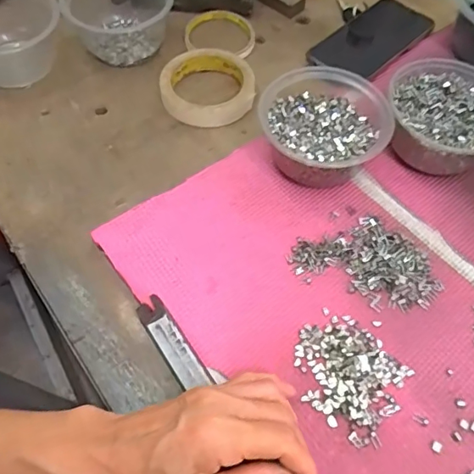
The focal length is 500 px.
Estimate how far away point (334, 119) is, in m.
0.429
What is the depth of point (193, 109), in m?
0.521
